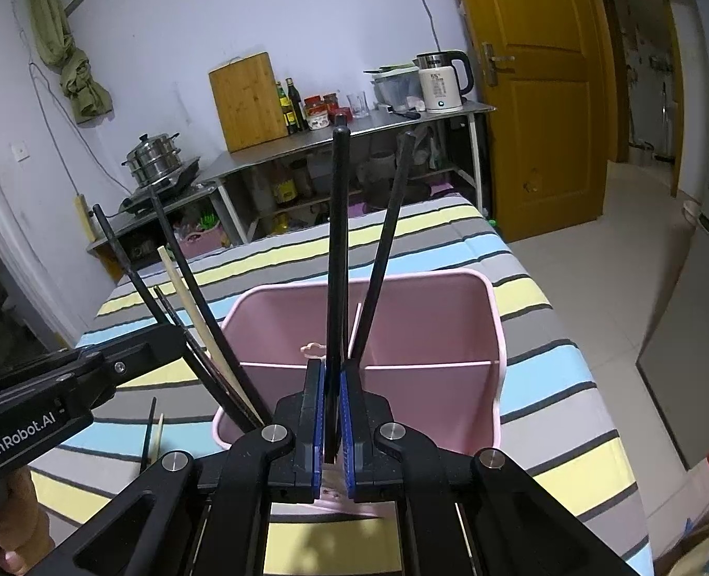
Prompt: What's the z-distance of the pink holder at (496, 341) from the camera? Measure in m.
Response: about 0.134 meters

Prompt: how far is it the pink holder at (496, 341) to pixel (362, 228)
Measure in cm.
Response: about 40.8 centimeters

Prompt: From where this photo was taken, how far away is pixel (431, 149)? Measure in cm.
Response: about 140.4 centimeters

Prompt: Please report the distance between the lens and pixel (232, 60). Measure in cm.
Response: about 115.6 centimeters

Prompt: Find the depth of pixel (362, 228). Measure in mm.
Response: about 520 millimeters

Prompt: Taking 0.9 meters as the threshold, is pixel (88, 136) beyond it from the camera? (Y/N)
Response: Y

